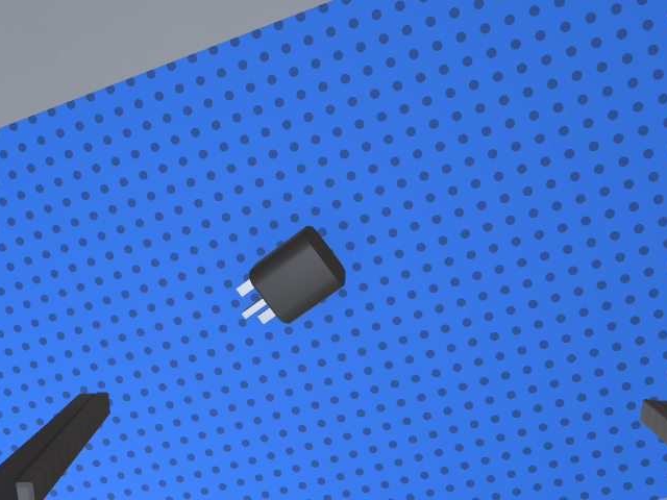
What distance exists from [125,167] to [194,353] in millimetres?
129

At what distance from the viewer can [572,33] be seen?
0.297 metres

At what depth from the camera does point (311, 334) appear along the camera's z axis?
1.105ft

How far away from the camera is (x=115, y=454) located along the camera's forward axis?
0.360 meters

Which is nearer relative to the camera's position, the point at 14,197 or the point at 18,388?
the point at 14,197

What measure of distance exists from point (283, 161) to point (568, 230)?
17.6cm

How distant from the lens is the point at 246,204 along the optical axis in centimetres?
32.2

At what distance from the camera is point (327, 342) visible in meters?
0.337

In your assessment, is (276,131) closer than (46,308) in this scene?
Yes

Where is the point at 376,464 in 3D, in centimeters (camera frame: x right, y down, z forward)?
(2.9, 14.5, 35.3)

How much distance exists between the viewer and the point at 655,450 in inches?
13.52

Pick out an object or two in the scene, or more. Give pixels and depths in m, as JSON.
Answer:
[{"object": "charger", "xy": [294, 277], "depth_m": 0.290}]

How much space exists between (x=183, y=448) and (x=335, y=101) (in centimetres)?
25.5

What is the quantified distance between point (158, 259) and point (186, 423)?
116 millimetres

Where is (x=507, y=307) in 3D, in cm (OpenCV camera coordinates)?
(10.7, 3.6, 32.9)

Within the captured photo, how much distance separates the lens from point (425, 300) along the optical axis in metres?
0.330

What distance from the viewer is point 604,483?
1.146 ft
